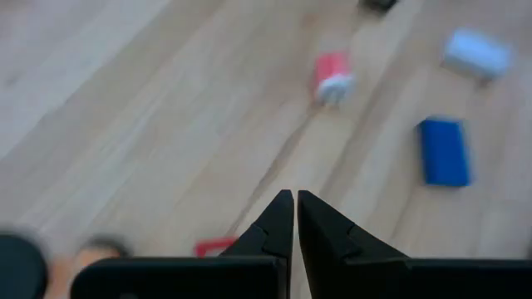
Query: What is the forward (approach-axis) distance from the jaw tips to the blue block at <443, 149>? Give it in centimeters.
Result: roughly 13.4 cm
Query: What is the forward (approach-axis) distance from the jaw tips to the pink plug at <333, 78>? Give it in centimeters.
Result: roughly 15.1 cm
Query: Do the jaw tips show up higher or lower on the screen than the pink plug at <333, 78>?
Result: lower
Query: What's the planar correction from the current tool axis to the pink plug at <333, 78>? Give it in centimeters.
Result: right by 4.8 cm, then up by 3.6 cm
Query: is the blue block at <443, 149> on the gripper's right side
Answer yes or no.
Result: yes
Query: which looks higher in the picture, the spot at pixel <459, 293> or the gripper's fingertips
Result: the gripper's fingertips
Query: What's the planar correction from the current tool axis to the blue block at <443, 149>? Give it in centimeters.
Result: right by 14.9 cm, then down by 2.6 cm
